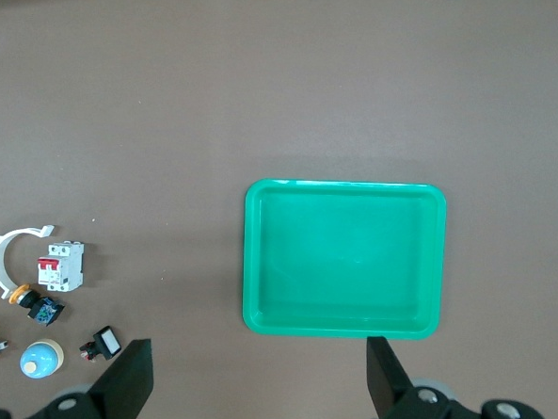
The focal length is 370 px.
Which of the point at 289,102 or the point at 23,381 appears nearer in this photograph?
the point at 289,102

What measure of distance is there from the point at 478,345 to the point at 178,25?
29.89 inches

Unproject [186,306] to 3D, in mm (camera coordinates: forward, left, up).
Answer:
(647, 164, -172)

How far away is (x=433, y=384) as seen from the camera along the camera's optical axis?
25.13 inches

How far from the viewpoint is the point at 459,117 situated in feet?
2.00

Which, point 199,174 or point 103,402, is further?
point 199,174

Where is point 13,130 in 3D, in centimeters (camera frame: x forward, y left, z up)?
(63.7, 46.4, 13.8)

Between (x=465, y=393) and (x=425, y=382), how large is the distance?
2.92 inches

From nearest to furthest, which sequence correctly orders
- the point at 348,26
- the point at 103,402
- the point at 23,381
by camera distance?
1. the point at 103,402
2. the point at 348,26
3. the point at 23,381

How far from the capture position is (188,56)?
619 mm

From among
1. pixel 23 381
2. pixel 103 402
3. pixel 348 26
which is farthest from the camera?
pixel 23 381

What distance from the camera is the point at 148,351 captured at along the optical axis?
146 millimetres

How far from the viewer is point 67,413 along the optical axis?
0.10m

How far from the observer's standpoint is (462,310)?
0.63 m

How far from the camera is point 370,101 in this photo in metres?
0.61

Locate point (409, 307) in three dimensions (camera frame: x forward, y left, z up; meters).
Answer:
(0.632, -0.229, -0.171)

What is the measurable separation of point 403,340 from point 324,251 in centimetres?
21.1

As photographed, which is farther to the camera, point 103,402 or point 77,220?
point 77,220

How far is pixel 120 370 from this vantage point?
123mm

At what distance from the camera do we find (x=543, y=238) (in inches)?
24.28

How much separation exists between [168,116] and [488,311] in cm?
65.1

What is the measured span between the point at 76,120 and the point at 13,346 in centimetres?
42.4

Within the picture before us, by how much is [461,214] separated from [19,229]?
778 mm
